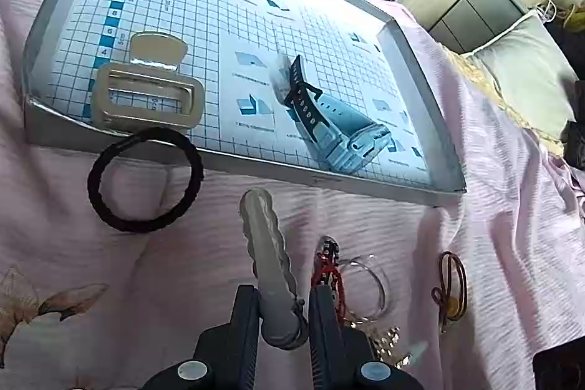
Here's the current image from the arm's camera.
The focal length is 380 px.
Prompt: Edge to edge, how wide is the pale grey wavy hair clip at pixel (269, 253)? (Unit: mm) Digits only.
Response: 13

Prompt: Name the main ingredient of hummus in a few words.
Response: Chickpeas

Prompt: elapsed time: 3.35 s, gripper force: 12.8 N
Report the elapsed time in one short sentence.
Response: The elapsed time is 3.35 s.

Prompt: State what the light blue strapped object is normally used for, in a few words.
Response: Telling the time

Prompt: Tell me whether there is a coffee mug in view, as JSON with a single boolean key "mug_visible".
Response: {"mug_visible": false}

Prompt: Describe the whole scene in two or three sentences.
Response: A dark two-fingered gripper reaches over a pink cloth with a leaf or flower print, around a pale wavy-edged clip. Beyond it is a shallow box or lid lined with a blue grid and small diagrams, holding a light blue watch and a beige clip. A black loop, some bracelet-like items and a brown cord lie on the cloth, and a pale cushion is in the background.

